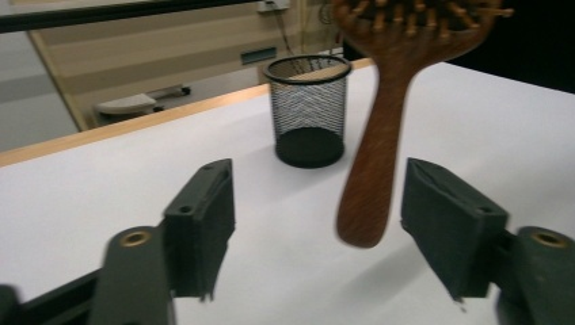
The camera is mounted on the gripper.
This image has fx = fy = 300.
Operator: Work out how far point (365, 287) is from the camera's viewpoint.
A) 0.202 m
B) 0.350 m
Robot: A
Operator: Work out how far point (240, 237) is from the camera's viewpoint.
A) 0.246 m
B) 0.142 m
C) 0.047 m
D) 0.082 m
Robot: A
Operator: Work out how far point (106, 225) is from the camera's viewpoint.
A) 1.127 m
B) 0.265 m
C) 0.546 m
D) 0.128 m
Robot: B
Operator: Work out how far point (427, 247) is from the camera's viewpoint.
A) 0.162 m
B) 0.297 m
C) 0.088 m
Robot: C
